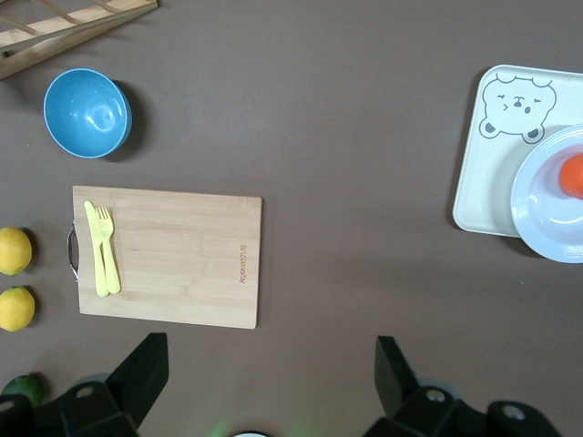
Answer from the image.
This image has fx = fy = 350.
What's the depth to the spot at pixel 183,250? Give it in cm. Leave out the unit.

61.8

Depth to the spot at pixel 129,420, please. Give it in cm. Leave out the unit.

8.7

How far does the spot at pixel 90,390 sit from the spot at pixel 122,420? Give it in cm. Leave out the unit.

2.7

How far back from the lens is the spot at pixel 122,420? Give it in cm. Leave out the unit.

8.6

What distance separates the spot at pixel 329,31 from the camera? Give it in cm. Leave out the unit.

55.6

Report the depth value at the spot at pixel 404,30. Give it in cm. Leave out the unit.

55.1

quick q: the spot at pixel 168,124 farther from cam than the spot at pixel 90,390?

Yes.

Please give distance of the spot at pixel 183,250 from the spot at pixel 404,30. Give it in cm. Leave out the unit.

51.2

